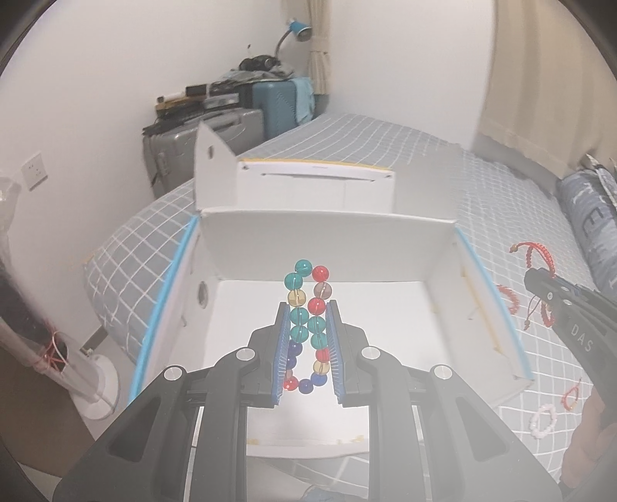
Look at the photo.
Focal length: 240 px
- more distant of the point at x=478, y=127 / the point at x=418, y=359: the point at x=478, y=127
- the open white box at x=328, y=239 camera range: 0.291 m
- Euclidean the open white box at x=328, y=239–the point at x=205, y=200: 0.165 m
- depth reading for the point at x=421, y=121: 0.997 m
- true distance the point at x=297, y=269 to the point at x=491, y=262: 0.505 m
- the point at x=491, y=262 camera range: 0.414 m
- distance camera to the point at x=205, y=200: 0.279 m
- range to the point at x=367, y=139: 0.924 m
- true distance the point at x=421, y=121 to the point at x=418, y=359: 1.196 m
